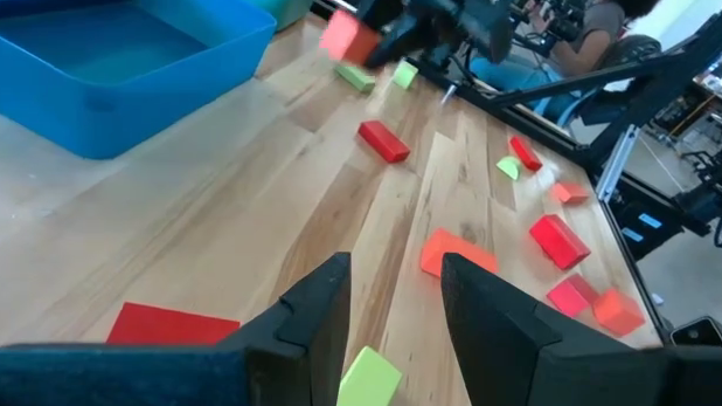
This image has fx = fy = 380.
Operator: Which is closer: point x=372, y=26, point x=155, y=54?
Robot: Point x=372, y=26.
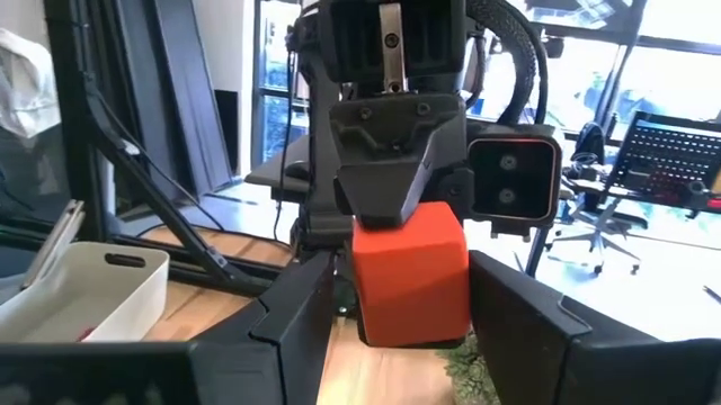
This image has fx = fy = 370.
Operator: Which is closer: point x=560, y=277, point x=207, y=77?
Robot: Point x=560, y=277.
